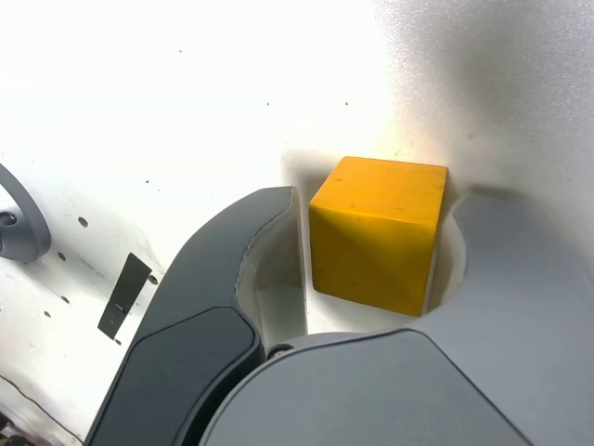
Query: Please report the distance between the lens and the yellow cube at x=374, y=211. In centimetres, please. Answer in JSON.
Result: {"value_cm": 11.2}
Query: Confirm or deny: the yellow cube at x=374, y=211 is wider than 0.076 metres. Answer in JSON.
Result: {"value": false}
